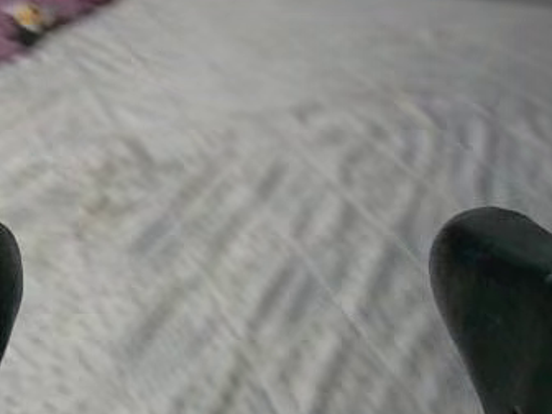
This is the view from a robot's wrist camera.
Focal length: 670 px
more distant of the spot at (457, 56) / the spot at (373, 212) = the spot at (457, 56)
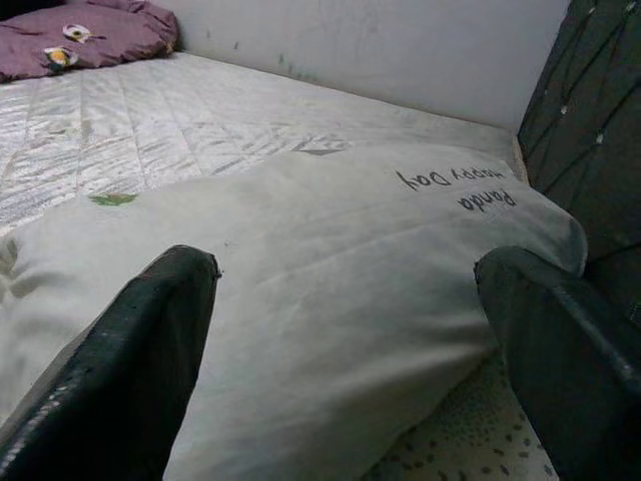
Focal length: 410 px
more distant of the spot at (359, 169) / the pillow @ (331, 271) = the spot at (359, 169)
